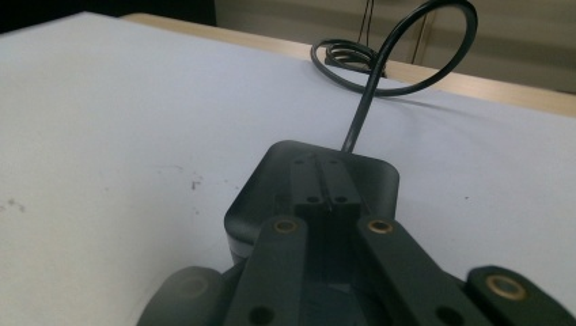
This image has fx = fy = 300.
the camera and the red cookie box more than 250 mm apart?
No red cookie box in view, so I can't say.
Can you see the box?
yes
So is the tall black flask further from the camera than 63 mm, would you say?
This image doesn't seem to have a tall black flask in it.
